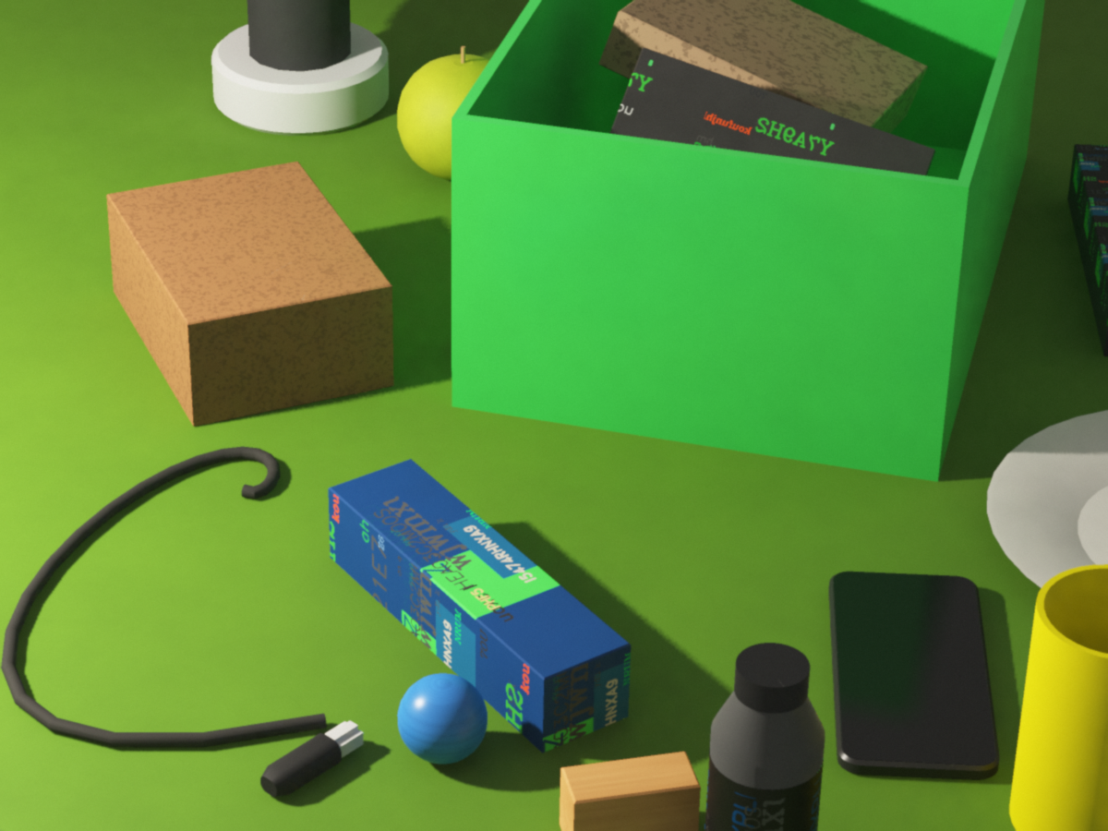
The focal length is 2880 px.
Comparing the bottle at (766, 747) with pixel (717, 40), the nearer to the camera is the bottle at (766, 747).
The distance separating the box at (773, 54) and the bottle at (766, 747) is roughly 0.56 m.
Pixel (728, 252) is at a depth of 1.44 m.
